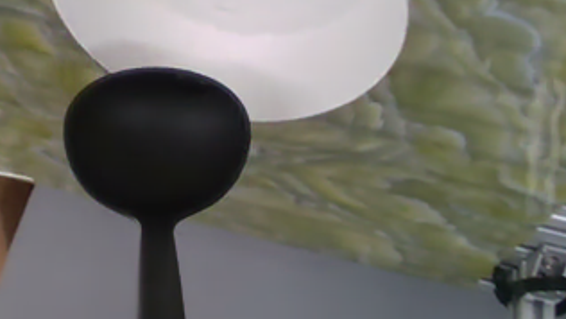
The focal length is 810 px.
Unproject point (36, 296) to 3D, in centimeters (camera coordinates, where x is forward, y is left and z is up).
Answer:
(79.7, 25.0, -14.0)

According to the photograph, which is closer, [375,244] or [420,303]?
[375,244]

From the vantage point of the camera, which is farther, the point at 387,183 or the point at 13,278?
the point at 13,278

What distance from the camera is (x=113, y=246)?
0.83 meters

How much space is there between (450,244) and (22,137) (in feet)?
1.31

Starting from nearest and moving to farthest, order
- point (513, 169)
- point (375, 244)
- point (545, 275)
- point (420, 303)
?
point (513, 169) → point (545, 275) → point (375, 244) → point (420, 303)

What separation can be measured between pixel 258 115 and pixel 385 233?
1.010 ft

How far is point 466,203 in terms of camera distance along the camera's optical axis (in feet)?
2.25

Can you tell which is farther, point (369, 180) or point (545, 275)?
point (545, 275)

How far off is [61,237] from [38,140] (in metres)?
0.14

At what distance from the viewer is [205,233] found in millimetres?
831

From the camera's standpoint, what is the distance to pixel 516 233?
717mm

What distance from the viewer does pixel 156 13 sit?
18.99 inches

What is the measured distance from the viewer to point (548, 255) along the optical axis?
72.9 centimetres

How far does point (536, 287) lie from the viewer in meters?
0.72

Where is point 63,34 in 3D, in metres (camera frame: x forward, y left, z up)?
(0.582, 0.160, 0.092)

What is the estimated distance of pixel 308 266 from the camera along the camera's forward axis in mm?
829

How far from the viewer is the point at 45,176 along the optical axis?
778mm

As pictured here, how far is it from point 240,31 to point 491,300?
464 millimetres

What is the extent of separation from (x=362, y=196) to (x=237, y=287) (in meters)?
0.18

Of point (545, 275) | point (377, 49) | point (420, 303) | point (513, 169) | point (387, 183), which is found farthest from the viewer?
point (420, 303)

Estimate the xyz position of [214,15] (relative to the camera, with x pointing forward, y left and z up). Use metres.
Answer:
(0.496, 0.042, 0.088)

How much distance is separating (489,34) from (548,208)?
212 mm
